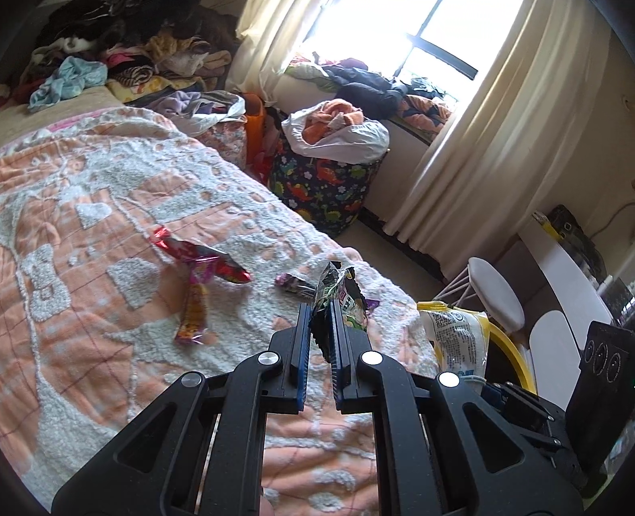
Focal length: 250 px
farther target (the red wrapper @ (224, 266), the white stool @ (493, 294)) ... white stool
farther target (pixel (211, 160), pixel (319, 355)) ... pixel (211, 160)
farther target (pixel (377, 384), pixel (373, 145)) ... pixel (373, 145)
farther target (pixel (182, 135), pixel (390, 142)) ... pixel (390, 142)
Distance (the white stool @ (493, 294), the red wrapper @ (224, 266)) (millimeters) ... 848
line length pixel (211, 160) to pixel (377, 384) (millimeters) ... 422
